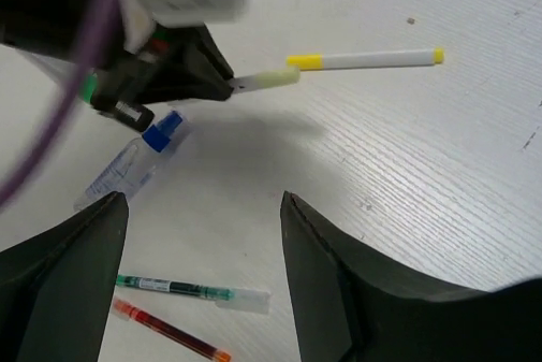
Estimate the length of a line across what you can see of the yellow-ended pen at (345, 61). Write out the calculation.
Real span: about 12.2 cm
Edges: (288, 64), (443, 56)
Span in pixels = sqrt((443 - 288)^2 + (64 - 56)^2) = 155 px
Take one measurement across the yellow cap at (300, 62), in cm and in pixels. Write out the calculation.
Real span: about 3.0 cm
Edges: (287, 63), (321, 61)
Span in pixels = sqrt((321 - 287)^2 + (63 - 61)^2) = 34 px
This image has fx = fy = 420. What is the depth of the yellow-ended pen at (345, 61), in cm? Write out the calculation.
Distance from the camera = focal length * real span / span in pixels = 420 * 12.2 / 155 = 33.1 cm
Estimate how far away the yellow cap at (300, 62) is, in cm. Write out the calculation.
Distance from the camera = focal length * real span / span in pixels = 420 * 3.0 / 34 = 37.1 cm
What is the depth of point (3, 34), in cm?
21.0
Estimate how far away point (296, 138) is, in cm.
34.9
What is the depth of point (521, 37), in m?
0.303
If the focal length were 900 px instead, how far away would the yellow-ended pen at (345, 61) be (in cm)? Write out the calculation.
Distance from the camera = focal length * real span / span in pixels = 900 * 12.2 / 155 = 70.8 cm
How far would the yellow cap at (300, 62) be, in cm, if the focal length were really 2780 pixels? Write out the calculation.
Distance from the camera = focal length * real span / span in pixels = 2780 * 3.0 / 34 = 245.3 cm
